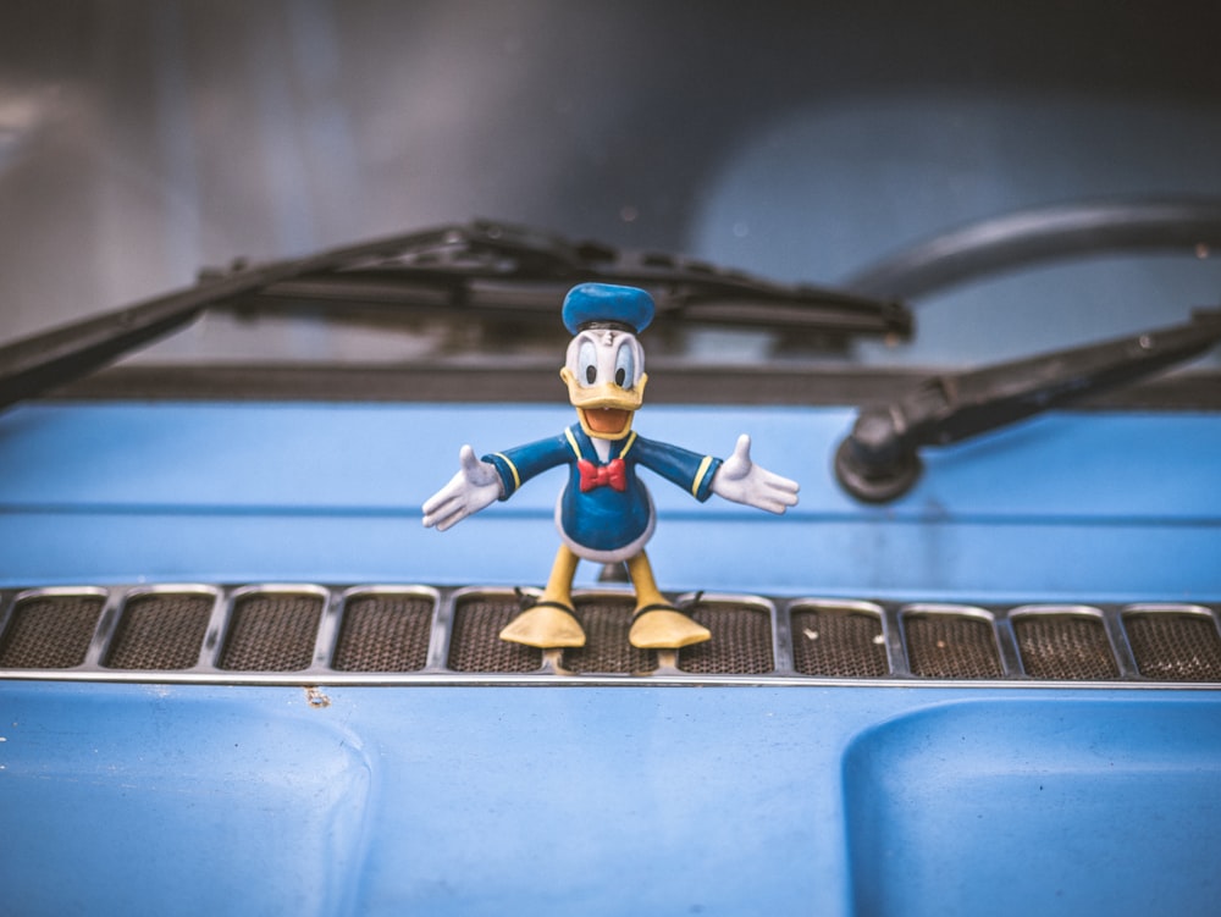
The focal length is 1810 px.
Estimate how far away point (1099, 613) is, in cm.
71.5
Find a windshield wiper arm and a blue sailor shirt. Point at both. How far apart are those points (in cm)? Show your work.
Windshield wiper arm: pixel (558, 265), depth ≈ 83.0 cm
Blue sailor shirt: pixel (605, 502), depth ≈ 66.5 cm
Offset across the image ≈ 10.7 cm
Depth offset = 83.0 - 66.5 = 16.5 cm
Distance = √(offset across the image² + depth offset²) = √(10.7² + 16.5²) = 19.7 cm
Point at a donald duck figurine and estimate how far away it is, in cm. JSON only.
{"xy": [603, 478], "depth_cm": 66.2}
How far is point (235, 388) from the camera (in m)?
0.817
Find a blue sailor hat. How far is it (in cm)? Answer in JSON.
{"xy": [607, 308], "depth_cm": 64.5}
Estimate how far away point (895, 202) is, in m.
0.931
